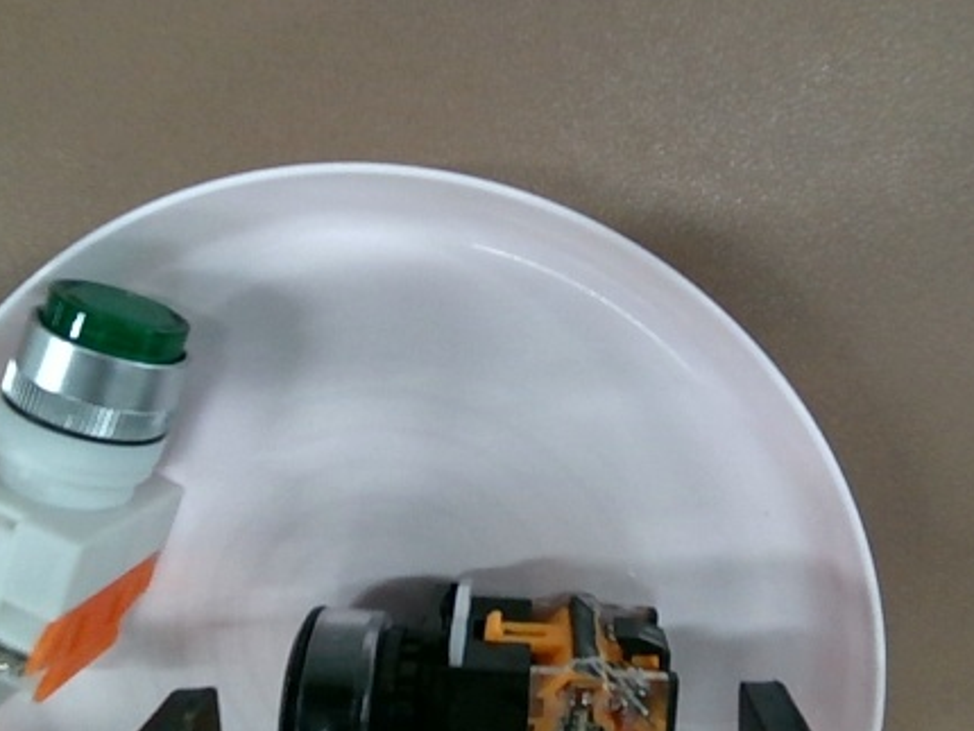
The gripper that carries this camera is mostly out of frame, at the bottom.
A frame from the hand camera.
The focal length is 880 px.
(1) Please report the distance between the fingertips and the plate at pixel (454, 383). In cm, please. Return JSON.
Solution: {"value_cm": 6.0}
